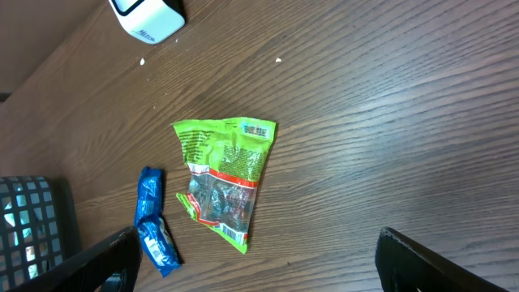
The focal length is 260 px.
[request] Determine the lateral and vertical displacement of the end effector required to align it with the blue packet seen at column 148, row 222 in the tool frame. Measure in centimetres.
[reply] 18.6 left / 23.5 down
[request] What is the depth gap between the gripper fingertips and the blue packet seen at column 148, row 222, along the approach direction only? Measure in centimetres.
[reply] 27.8
